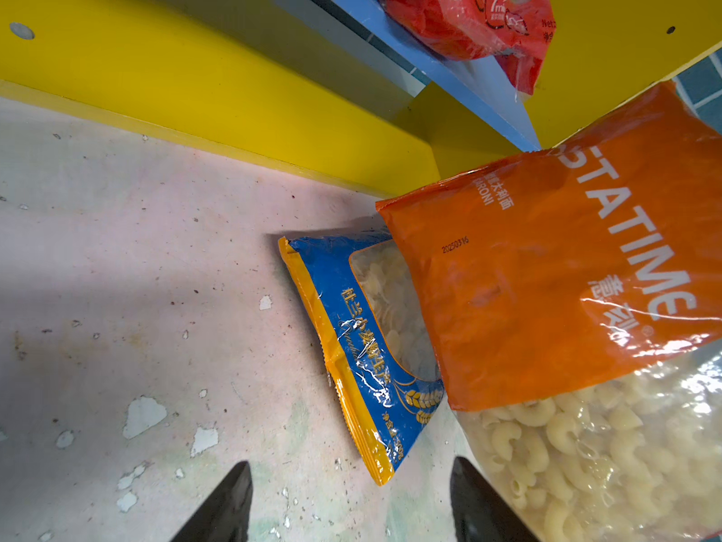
1. From where the camera stands, is pixel column 673, row 205 or pixel column 249, row 216 closer?
1. pixel column 673, row 205
2. pixel column 249, row 216
1. pixel column 673, row 205
2. how far pixel column 649, row 163 from pixel column 673, row 205
1. 0.070 m
2. 0.040 m
3. 0.022 m
4. 0.124 m
3. 0.022 m
3. Let me know whether pixel column 709, row 258 is farther from the camera than 0.3 m.
1. No
2. Yes
1. No
